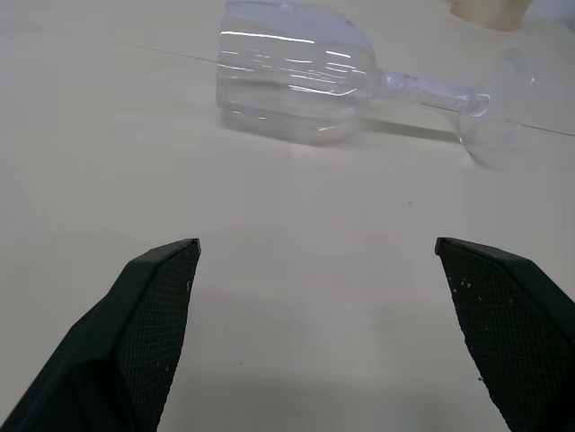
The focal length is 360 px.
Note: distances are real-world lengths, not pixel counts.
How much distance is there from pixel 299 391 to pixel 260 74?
18.2 cm

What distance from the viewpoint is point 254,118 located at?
9.56 inches

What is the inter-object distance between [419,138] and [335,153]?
0.238 feet

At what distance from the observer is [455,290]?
94 mm

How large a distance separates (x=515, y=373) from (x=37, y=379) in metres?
0.088

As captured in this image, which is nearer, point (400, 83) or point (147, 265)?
point (147, 265)

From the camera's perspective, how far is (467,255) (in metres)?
0.088

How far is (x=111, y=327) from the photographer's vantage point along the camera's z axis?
2.36 inches

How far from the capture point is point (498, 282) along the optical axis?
0.250ft

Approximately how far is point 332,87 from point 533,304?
7.41 inches

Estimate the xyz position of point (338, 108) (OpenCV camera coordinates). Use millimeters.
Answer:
(36, -71, 232)

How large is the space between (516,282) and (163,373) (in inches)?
2.96

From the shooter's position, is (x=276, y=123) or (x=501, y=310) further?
(x=276, y=123)

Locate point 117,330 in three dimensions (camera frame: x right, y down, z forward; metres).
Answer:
(-0.028, 0.019, 0.059)

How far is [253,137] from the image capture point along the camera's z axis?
232mm

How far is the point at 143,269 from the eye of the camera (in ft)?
0.240

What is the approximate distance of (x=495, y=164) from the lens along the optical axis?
252 mm

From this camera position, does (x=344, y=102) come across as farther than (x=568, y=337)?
Yes

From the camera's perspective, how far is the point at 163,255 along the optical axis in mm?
82

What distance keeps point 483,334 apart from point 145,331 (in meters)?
0.074

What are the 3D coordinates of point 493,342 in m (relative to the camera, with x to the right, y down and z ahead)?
(0.046, 0.028, 0.077)
